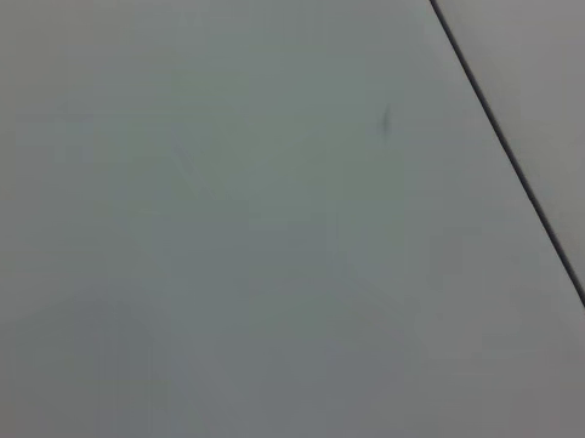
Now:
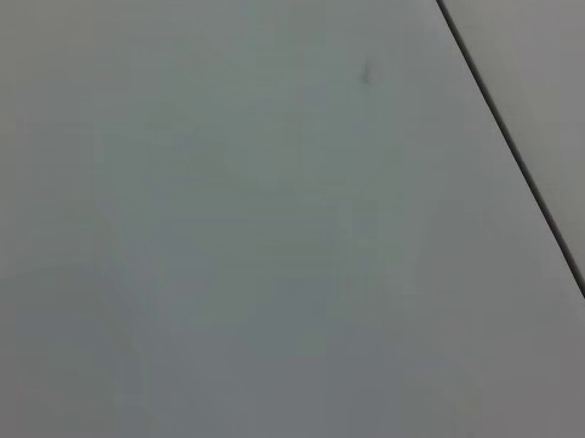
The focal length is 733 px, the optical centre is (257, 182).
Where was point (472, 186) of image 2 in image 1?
[491, 231]
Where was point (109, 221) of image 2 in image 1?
[137, 260]
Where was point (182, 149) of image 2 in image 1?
[208, 192]
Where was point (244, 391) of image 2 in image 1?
[267, 431]
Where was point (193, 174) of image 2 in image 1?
[218, 215]
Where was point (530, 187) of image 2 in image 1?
[548, 233]
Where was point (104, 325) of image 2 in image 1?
[131, 363]
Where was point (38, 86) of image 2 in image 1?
[69, 129]
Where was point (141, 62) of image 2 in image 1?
[169, 107]
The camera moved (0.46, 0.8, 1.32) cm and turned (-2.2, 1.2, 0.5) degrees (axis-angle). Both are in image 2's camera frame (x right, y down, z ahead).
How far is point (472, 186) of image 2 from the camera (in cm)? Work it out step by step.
Same point in image 1: (491, 231)
Lens distortion: small
Corrected for the turn = (491, 231) rotated by (2.2, -1.2, -0.5) degrees = (474, 201)
Shift in y = 201 - 186 = 15 px
Pixels from centre = 201 - 182 = 19 px
Depth = (focal length · move down - pixels from centre · move ahead) / shift = (733 · 0.8 - 19 · 1.32) / 15 = (586.4 - 25.08) / 15 = 561.32 / 15 = 37.4 cm
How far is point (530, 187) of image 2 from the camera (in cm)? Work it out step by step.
Same point in image 1: (548, 233)
Lens distortion: small
Corrected for the turn = (548, 233) rotated by (2.2, -1.2, -0.5) degrees = (530, 202)
Shift in y = 202 - 187 = 15 px
Pixels from centre = 202 - 182 = 20 px
Depth = (focal length · move down - pixels from centre · move ahead) / shift = (733 · 0.8 - 20 · 1.32) / 15 = (586.4 - 26.4) / 15 = 560 / 15 = 37.3 cm
